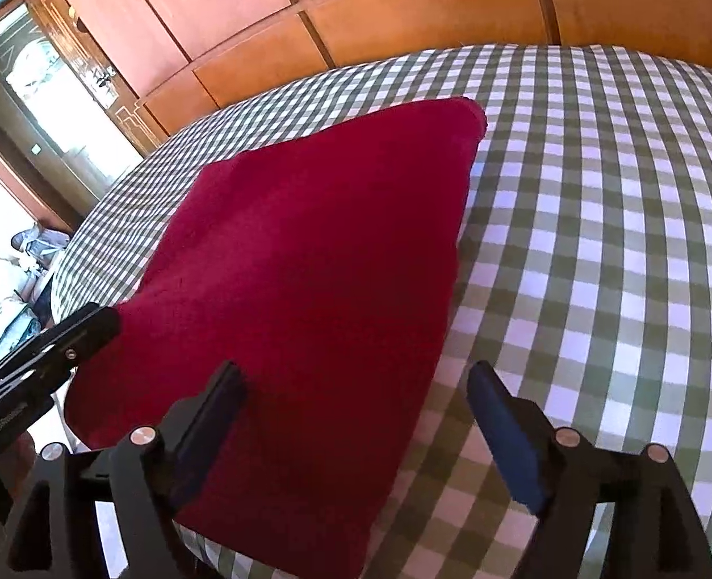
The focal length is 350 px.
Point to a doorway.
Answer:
(42,113)

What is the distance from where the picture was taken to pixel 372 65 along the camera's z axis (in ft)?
1.437

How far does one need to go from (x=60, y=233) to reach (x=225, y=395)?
7.920ft

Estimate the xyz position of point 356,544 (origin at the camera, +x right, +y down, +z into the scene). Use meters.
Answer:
(0.001, 0.099, 0.109)

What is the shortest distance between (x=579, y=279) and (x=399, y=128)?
0.138 metres

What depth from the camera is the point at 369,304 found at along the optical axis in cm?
15.2

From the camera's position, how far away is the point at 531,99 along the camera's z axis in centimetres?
26.3

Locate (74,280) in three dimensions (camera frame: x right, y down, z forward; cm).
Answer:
(-52.3, -1.2, 49.5)

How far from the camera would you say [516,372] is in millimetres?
151

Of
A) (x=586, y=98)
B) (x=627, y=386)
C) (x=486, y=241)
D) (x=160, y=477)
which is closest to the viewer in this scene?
(x=160, y=477)

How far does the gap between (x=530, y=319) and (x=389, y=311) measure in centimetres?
7.6

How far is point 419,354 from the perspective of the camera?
5.73 inches

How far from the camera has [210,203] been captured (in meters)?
0.222

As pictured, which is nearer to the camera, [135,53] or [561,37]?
[561,37]

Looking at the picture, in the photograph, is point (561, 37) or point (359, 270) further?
point (561, 37)

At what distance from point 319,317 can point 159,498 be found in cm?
10.3

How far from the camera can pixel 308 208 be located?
181 millimetres

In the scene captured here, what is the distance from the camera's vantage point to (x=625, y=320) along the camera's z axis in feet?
0.456
